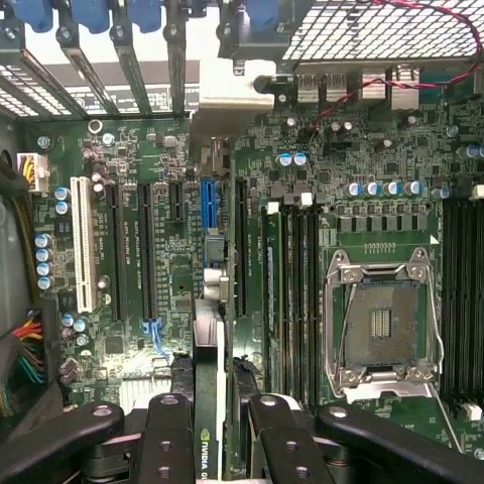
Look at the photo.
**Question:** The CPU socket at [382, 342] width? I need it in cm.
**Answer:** approx. 7.9 centimeters

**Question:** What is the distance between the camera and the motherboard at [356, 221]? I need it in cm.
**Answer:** approx. 26.0 centimeters

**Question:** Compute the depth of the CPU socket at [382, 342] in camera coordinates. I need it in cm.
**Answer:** approx. 27.1 centimeters

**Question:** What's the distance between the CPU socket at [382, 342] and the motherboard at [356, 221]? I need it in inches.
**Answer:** approx. 3.4 inches

